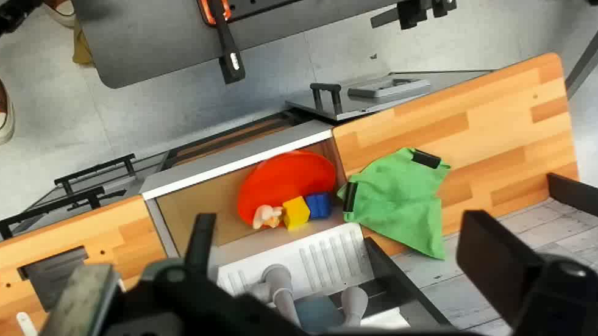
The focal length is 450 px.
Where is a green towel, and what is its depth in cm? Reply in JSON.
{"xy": [395, 209], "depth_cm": 76.9}
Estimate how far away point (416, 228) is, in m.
0.770
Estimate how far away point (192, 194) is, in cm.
80.8
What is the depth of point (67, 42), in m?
1.211
